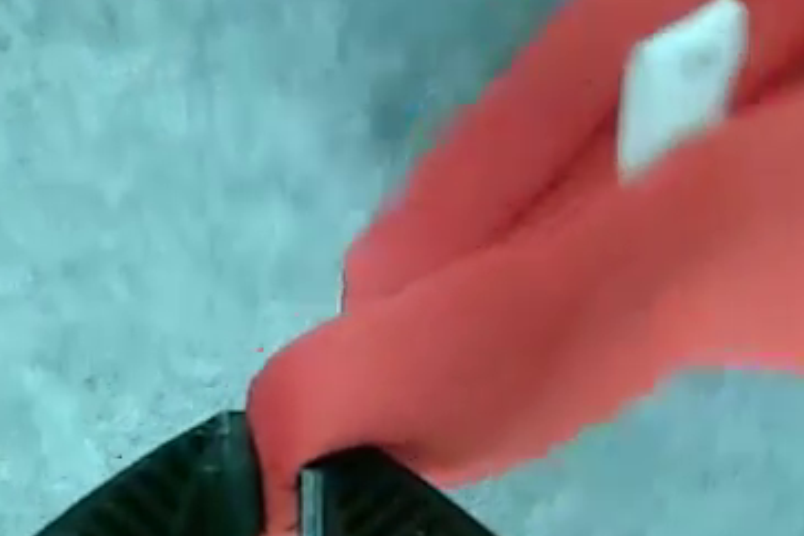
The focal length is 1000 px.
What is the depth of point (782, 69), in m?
0.144
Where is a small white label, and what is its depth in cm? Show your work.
Position in the image: (687, 85)
Endpoints: (648, 39), (705, 129)
Apparent span = sqrt((705 - 648)**2 + (129 - 39)**2) = 107 px
Actual span ~ 1.5 cm
Depth = focal length * actual span / apparent span = 1000 * 1.5 / 107 = 14.0 cm
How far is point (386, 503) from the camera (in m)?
0.115
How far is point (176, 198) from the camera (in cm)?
16.2
